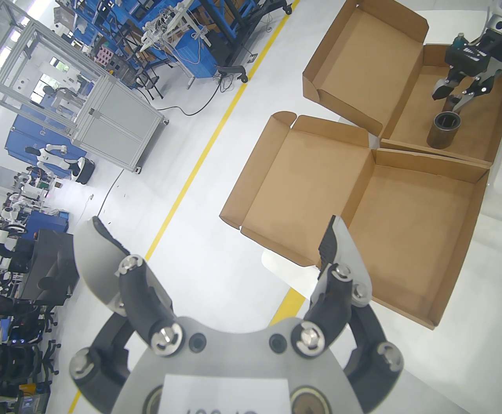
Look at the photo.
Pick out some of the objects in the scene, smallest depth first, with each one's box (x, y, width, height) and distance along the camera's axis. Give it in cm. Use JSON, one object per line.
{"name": "open cardboard box", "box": [220, 112, 268, 217], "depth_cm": 39.4}
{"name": "open cardboard box", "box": [303, 0, 199, 165], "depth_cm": 42.2}
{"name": "blue plastic bin", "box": [173, 30, 43, 48], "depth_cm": 210.2}
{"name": "black desk", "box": [19, 229, 59, 77], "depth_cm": 220.9}
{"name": "blue cabinet", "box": [22, 211, 46, 29], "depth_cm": 300.6}

